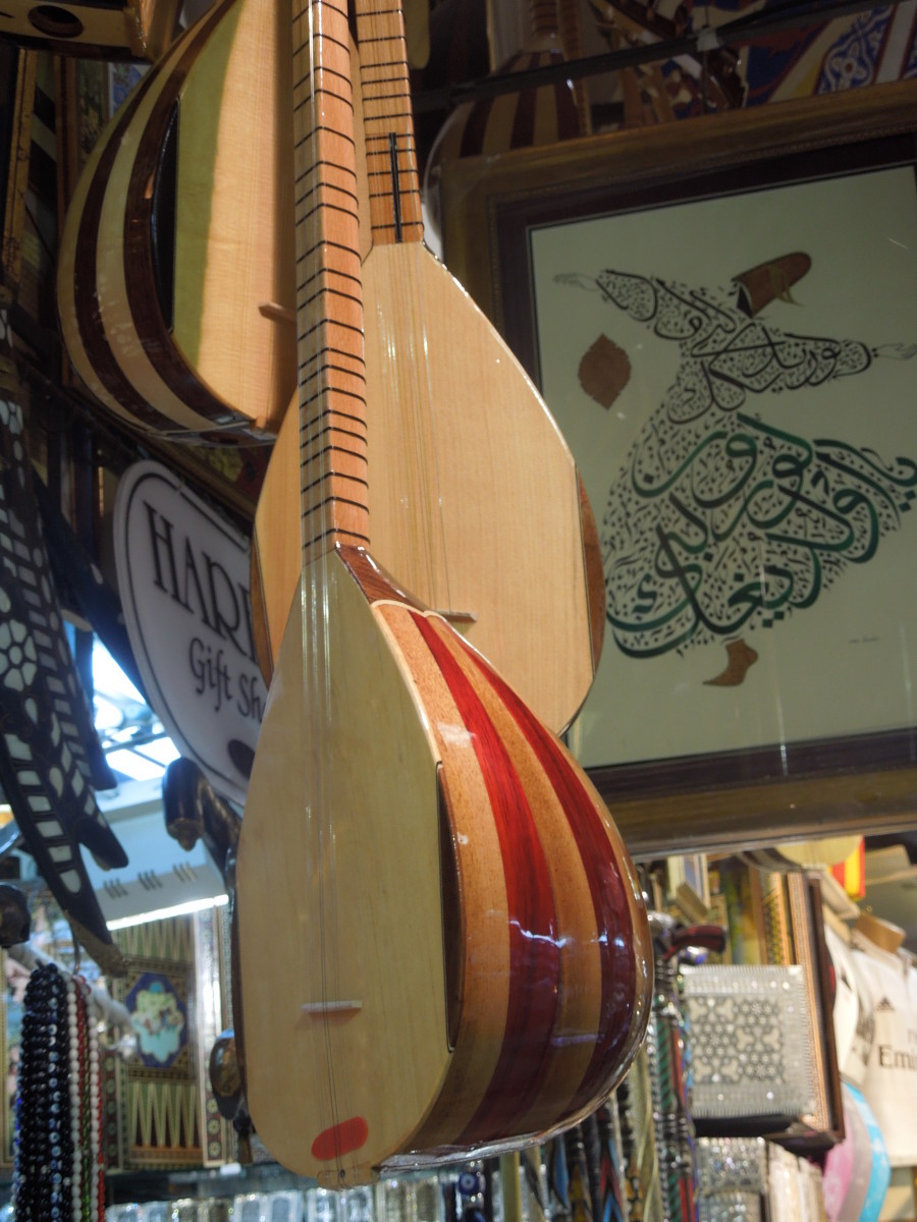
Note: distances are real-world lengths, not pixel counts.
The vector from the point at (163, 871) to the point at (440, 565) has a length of 0.6 metres.
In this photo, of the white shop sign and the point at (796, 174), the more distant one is the point at (796, 174).
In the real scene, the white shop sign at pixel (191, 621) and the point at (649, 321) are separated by 0.7 metres, point to point.
